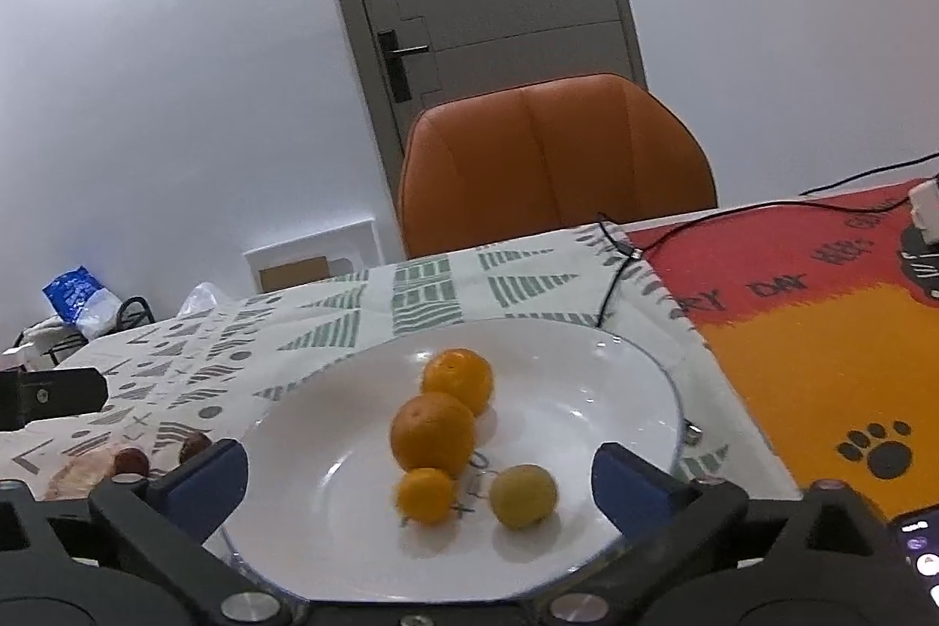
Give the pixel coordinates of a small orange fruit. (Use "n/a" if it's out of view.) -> (426, 494)
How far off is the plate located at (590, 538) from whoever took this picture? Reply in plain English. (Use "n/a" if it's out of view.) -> The camera sees the plate located at (590, 538) at a depth of 7.7 inches.
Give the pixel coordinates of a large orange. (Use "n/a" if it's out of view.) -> (433, 433)
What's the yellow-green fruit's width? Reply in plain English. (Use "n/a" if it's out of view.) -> Width-wise, the yellow-green fruit comes in at 1.1 inches.
